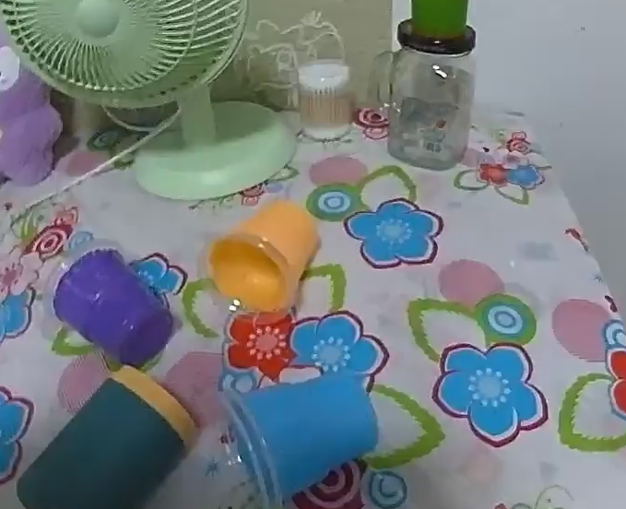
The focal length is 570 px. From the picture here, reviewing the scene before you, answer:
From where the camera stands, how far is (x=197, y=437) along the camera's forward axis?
0.354m

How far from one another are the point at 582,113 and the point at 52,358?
26.08 inches

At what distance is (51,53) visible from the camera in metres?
0.410

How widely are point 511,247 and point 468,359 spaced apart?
13.2 cm

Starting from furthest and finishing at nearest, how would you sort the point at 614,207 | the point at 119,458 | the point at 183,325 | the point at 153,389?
1. the point at 614,207
2. the point at 183,325
3. the point at 153,389
4. the point at 119,458

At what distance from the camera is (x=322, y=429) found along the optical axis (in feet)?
0.971

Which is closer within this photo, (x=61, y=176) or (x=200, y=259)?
(x=200, y=259)

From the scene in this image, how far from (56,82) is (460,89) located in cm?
36.3

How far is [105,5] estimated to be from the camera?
1.214ft

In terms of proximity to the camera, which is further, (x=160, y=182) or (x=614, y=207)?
(x=614, y=207)

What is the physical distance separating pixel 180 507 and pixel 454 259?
0.952 ft

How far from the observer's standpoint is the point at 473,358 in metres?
0.388

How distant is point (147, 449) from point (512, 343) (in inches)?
10.39

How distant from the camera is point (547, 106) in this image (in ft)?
2.168

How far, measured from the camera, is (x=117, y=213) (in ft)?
1.779

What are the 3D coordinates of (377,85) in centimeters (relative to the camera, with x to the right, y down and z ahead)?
(7.5, -20.3, 65.4)

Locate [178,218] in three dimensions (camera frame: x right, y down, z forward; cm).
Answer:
(-12.6, -3.6, 52.6)

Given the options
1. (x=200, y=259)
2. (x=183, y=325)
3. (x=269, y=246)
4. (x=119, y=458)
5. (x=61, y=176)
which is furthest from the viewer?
(x=61, y=176)

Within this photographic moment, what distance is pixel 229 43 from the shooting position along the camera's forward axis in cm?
42.7

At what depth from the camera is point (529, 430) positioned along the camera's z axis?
342mm

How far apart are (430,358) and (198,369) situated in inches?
6.50

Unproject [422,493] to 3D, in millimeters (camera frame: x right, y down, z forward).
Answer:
(66, 142, 314)

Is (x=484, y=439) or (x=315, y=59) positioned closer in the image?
(x=484, y=439)
